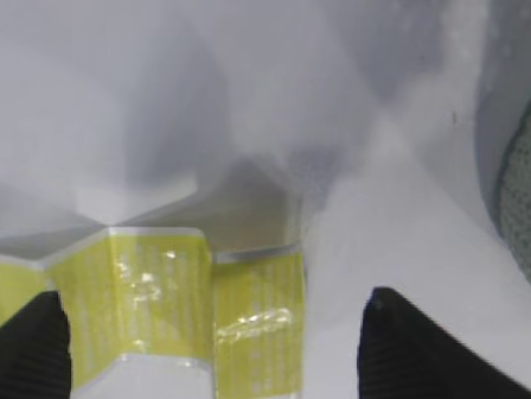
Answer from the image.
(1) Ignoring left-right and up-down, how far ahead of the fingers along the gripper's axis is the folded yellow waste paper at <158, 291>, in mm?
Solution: About 26 millimetres along the axis.
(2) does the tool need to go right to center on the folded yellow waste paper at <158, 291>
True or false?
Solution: false
